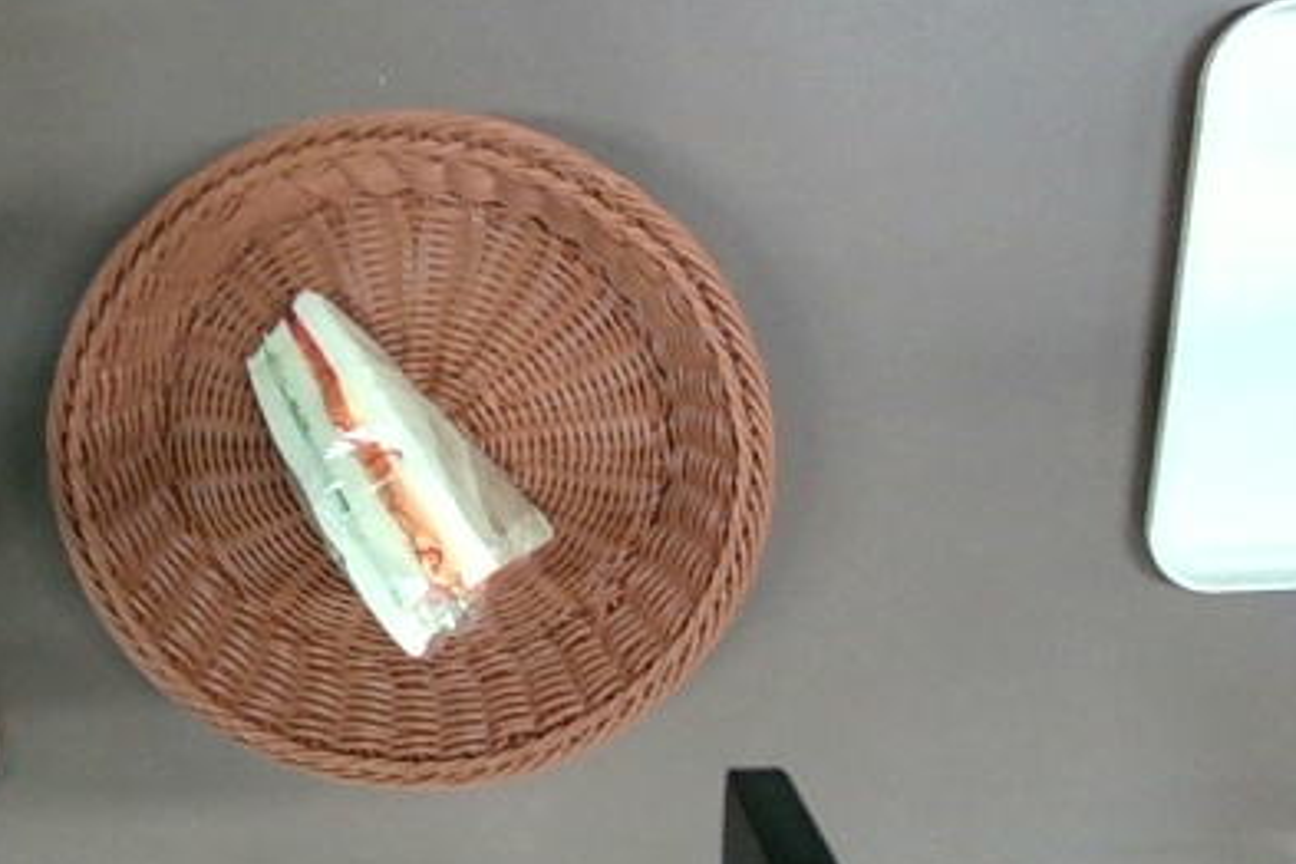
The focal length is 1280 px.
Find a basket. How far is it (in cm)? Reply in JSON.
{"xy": [156, 555], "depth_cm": 55.6}
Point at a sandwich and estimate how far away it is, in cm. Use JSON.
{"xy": [384, 469], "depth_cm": 47.9}
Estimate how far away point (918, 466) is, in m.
0.58
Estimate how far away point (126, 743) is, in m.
0.62
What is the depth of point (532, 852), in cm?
64.0
